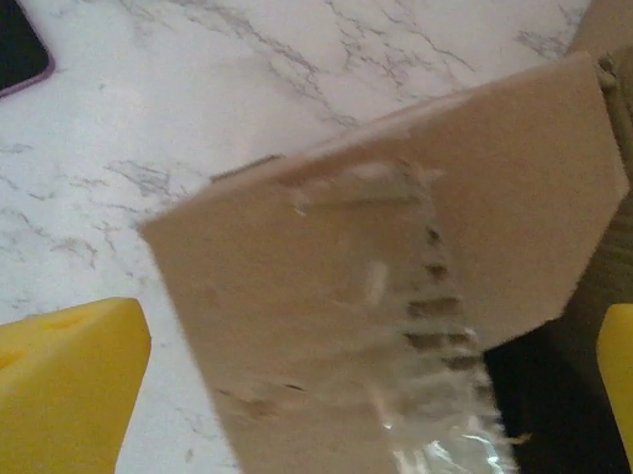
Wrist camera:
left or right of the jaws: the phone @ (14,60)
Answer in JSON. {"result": "left"}
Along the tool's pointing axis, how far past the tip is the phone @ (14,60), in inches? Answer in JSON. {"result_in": 8.1}
